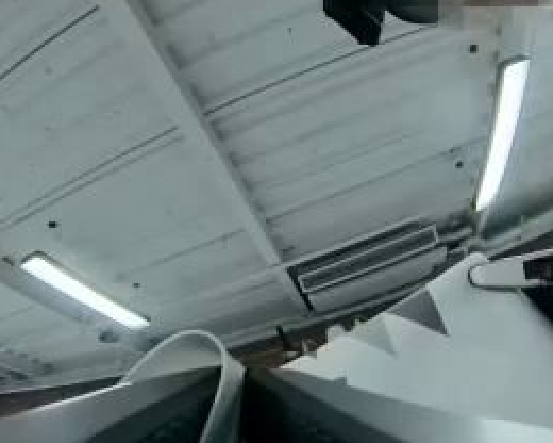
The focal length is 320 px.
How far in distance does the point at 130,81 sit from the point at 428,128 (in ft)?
6.26

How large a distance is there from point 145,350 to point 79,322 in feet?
3.49

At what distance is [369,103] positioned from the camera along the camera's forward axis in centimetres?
184.6

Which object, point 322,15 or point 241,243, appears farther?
point 241,243

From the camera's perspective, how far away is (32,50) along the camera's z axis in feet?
3.68

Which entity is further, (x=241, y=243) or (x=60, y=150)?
(x=241, y=243)

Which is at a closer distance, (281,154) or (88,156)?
(88,156)

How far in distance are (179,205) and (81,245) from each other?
34.76 inches

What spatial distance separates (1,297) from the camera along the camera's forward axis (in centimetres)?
244.6

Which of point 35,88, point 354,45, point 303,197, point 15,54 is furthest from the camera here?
point 303,197

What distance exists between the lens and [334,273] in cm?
281.4

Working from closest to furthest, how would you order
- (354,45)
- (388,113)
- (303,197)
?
(354,45), (388,113), (303,197)

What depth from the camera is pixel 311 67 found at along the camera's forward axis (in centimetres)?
158.9

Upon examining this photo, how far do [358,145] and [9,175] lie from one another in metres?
2.24

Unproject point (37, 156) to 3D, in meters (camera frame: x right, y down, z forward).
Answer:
(-1.370, -0.376, 1.532)

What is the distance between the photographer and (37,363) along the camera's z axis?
3.76 metres

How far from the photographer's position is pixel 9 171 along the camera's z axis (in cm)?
154.3

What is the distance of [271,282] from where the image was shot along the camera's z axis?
10.444 ft

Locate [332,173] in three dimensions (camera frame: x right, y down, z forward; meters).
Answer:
(0.397, -0.334, 2.236)

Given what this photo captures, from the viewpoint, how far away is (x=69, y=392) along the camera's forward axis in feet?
11.60

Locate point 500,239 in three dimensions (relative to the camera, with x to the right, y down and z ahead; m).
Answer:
(2.214, 0.184, 2.889)

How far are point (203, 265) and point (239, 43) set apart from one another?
1866mm

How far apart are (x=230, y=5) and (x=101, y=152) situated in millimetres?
1060
